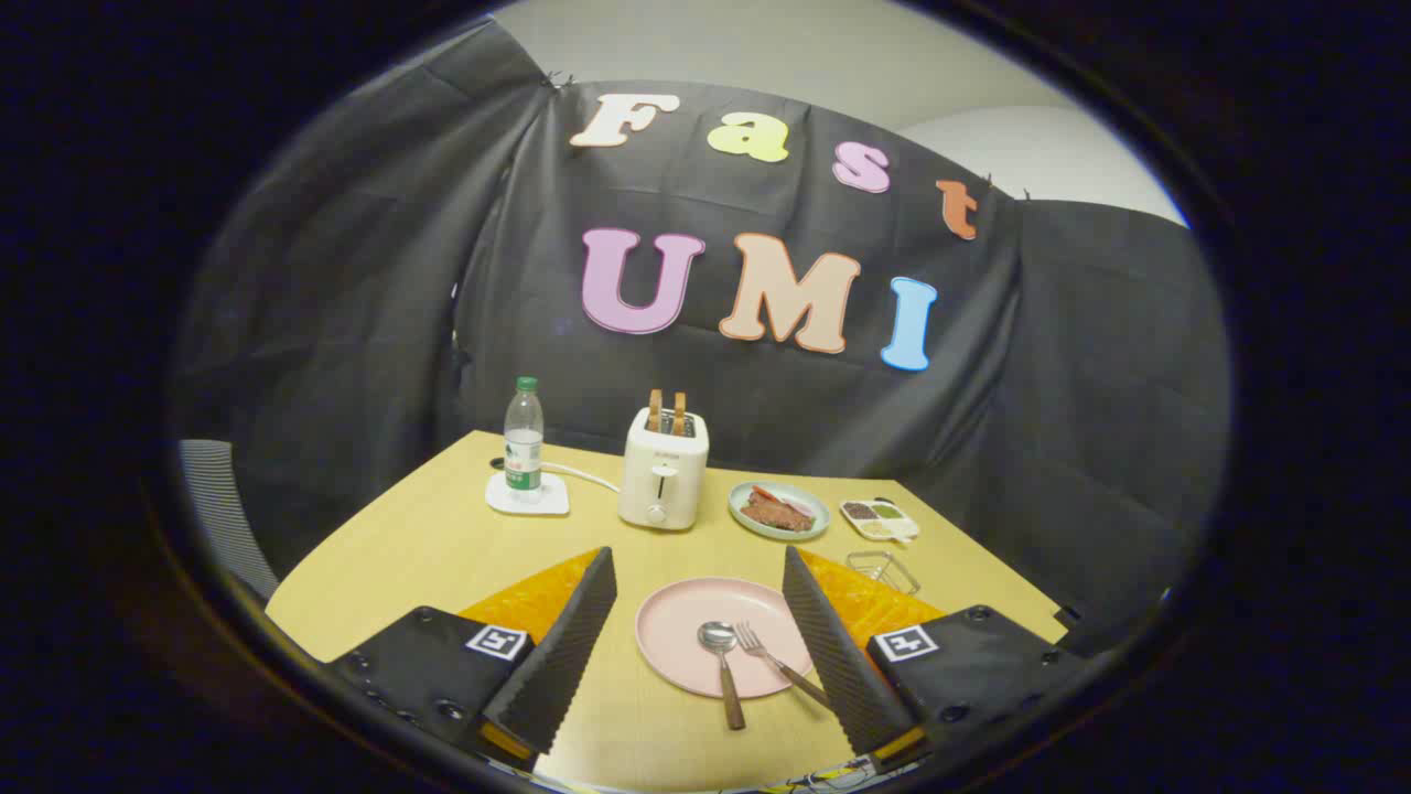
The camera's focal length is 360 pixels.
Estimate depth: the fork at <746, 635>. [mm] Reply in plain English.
The fork at <746, 635> has a depth from the camera of 341 mm.
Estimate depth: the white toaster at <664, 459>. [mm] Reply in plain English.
The white toaster at <664, 459> has a depth from the camera of 507 mm.
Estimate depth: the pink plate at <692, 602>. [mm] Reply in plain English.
The pink plate at <692, 602> has a depth from the camera of 382 mm.
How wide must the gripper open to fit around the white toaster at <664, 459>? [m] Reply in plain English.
To grasp the white toaster at <664, 459>, the gripper must open about 0.117 m.
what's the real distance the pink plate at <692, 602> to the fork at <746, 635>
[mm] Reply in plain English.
distance from the pink plate at <692, 602> to the fork at <746, 635> is roughly 82 mm
